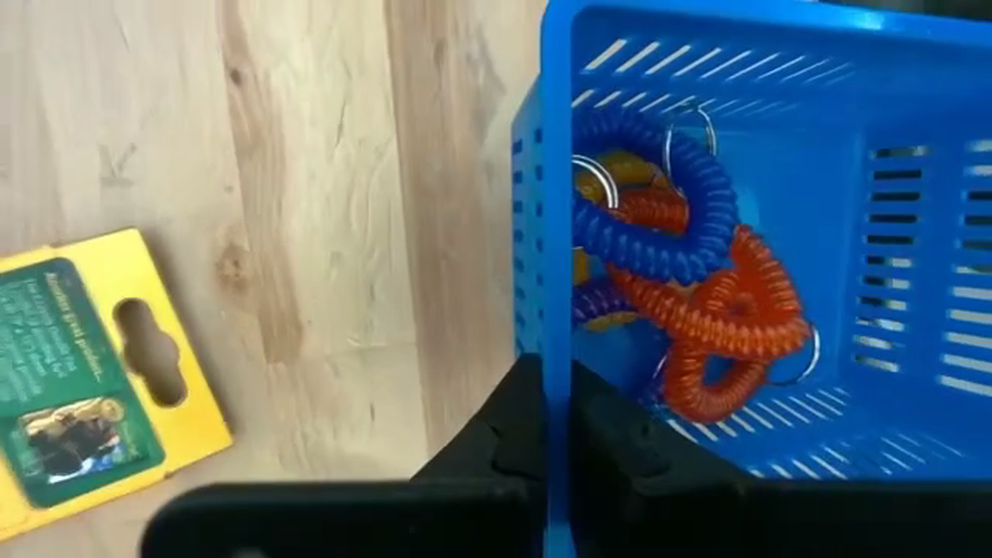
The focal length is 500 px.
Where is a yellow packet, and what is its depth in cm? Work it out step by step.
Position in the image: (86, 380)
Edge pixels: (27, 251), (119, 496)
Size in pixels = sqrt((119 - 27)^2 + (496 - 251)^2) = 262 px
Actual size ≈ 7.1 cm
Distance = focal length * actual size / size in pixels = 500 * 7.1 / 262 = 13.5 cm
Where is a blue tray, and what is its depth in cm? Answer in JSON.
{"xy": [544, 233], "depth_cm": 8.3}
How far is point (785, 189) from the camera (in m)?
0.188
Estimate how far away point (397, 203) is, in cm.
16.4
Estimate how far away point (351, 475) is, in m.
0.172
